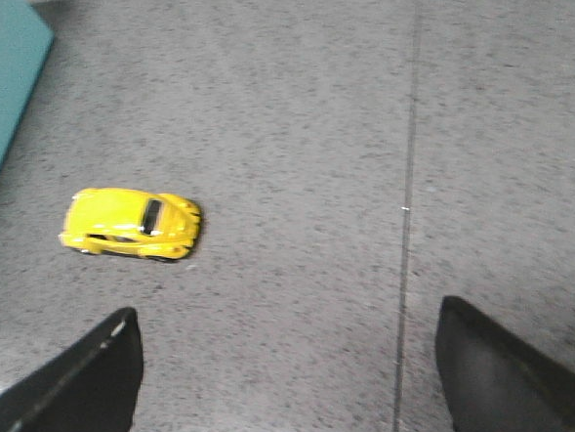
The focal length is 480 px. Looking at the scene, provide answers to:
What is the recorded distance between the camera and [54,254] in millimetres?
378

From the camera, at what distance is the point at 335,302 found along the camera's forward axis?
29.6 cm

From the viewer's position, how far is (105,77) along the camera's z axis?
0.44 metres

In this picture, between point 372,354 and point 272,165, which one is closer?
point 372,354

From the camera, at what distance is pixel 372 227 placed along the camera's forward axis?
1.009 feet

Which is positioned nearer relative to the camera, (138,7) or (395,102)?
(395,102)

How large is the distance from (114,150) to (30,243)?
100 millimetres

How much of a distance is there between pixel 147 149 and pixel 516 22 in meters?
0.29

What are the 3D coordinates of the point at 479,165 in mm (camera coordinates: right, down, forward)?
(120, -32, 302)

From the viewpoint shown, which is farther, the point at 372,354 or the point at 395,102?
the point at 395,102

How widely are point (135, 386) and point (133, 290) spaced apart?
0.821 feet

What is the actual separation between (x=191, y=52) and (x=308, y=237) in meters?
0.21

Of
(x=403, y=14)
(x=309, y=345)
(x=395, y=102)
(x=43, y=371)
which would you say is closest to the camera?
(x=43, y=371)

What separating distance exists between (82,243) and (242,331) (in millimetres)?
136

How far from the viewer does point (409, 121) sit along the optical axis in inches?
12.94

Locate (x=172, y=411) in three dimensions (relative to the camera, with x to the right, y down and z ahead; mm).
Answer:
(-71, 121, 301)

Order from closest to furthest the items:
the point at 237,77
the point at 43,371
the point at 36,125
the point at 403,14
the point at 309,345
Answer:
the point at 43,371 < the point at 309,345 < the point at 403,14 < the point at 237,77 < the point at 36,125

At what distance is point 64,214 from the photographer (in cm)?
39.0

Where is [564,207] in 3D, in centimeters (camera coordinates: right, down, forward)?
(15.9, -0.5, 27.8)

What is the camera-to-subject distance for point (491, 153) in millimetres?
303

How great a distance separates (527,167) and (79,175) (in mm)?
336

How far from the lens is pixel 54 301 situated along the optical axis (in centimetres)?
36.1

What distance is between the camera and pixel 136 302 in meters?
0.34
